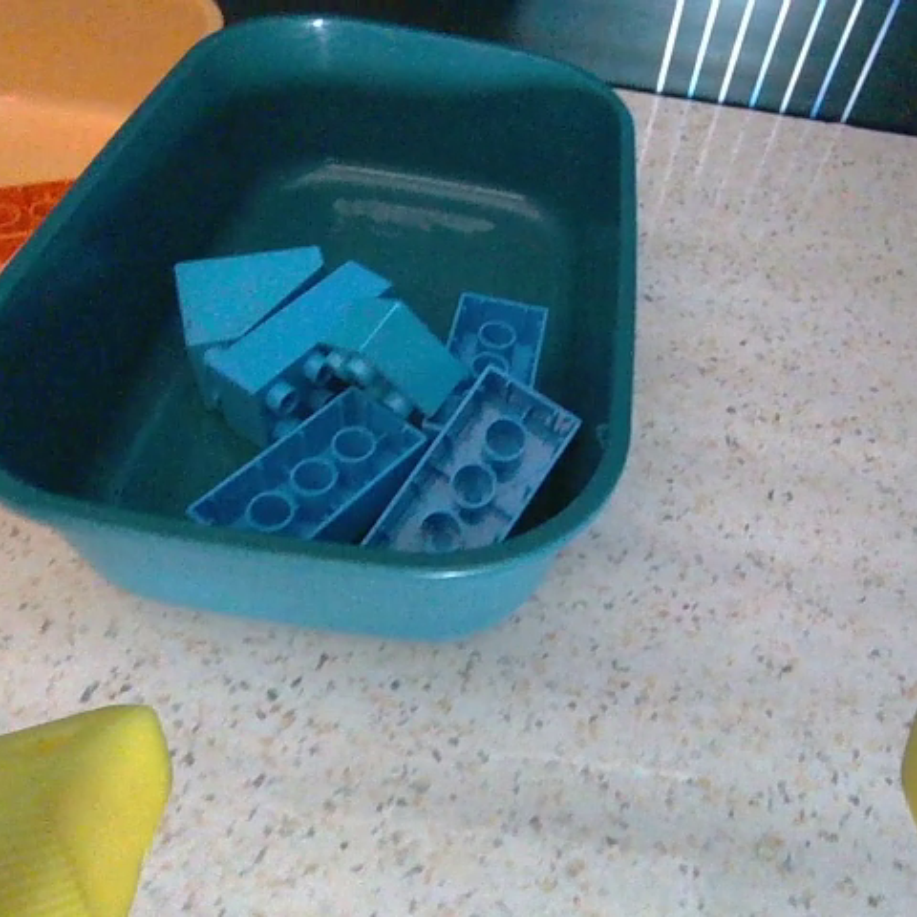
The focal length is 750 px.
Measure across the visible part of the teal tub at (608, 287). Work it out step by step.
Real size ≈ 16.4 cm
Edges: (3, 273), (634, 370)
Size in the image = √((634 − 3)² + (370 − 273)²) = 638 px
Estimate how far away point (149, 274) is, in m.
0.247
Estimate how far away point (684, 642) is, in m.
0.224
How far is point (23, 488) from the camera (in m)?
0.154
